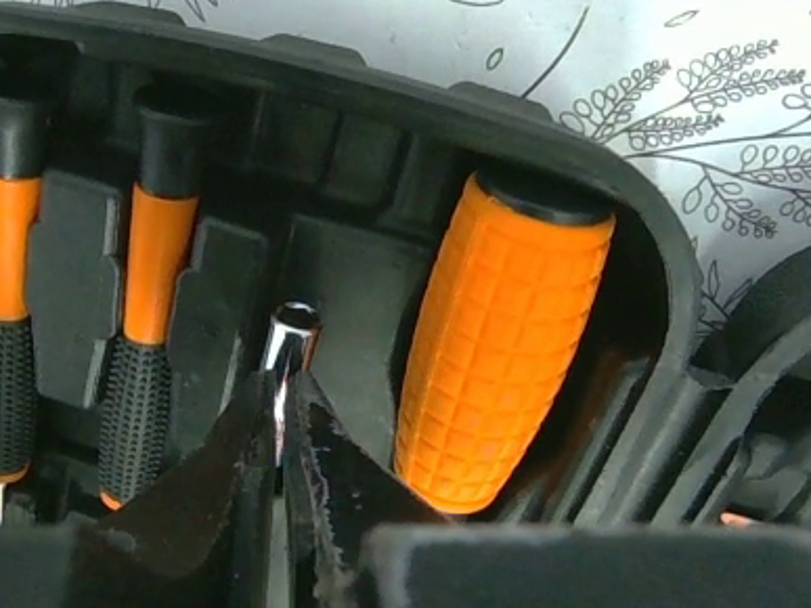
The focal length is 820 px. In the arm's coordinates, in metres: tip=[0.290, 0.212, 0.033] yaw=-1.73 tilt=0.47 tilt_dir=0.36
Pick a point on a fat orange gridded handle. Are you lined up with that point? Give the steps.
Fat orange gridded handle: pixel (503, 342)
Where the gripper would land: (315, 314)
Error right in the picture ~ 0.037 m
Error up in the picture ~ 0.019 m, after correcting for the viewing angle (in raw pixels, the point is below the landing spot)
Picture right, in the arm's axes = (cos(yaw), sin(yaw)) = (cos(-1.73), sin(-1.73)) = (-0.159, -0.987)
Picture up, in the arm's axes = (-sin(yaw), cos(yaw)) = (0.987, -0.159)
Move = error right * picture right + error up * picture up = 0.037 * (-0.159, -0.987) + 0.019 * (0.987, -0.159) = (0.013, -0.040) m
New position = tip + move = (0.290, 0.212) + (0.013, -0.040) = (0.303, 0.172) m
Distance to move = sqrt(0.013**2 + (-0.040)**2) = 0.042 m
Lined up (within 0.02 m)? 0.042 >= 0.02, so no
